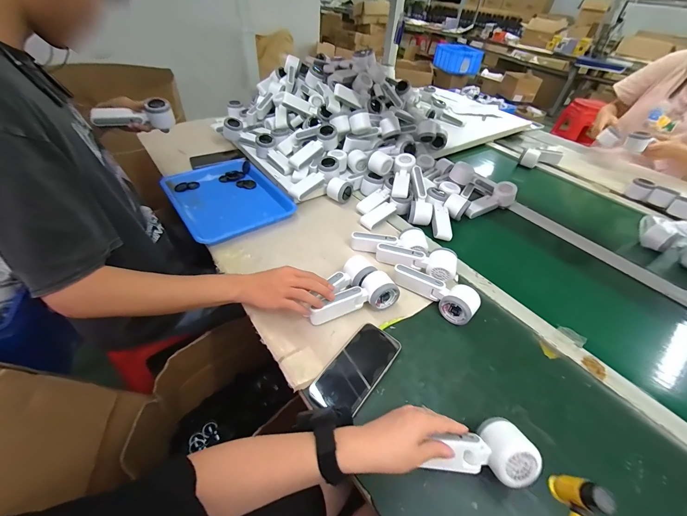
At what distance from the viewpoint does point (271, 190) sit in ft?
2.73

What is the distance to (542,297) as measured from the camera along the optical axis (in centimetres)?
164.4

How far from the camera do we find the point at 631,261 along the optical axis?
0.81 metres

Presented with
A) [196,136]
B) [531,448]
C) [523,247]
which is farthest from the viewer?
[523,247]

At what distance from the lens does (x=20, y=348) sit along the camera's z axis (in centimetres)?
93.6

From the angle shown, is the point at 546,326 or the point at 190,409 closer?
the point at 546,326

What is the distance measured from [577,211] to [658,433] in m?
0.93

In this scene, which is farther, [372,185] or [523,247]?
[523,247]

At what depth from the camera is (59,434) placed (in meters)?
0.53

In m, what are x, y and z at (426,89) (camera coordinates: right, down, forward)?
(0.410, -0.827, 1.476)

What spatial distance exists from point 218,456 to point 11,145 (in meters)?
0.41

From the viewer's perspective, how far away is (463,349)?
51.3cm

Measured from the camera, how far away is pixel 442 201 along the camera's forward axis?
0.79 m

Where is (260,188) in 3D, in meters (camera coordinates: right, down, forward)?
(-0.234, -0.198, 0.850)

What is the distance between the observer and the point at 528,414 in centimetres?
44.8

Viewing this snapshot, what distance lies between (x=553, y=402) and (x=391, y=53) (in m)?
1.53

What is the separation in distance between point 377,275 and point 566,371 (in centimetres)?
35.0

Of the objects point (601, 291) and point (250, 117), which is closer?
point (250, 117)

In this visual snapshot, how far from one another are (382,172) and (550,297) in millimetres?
1353

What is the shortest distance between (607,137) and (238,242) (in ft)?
4.41

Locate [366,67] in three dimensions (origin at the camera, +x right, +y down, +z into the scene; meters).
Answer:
(0.085, -0.685, 1.083)

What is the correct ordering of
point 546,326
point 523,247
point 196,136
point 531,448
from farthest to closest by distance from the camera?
point 523,247 > point 196,136 > point 546,326 > point 531,448

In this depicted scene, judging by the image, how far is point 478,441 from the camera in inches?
14.42
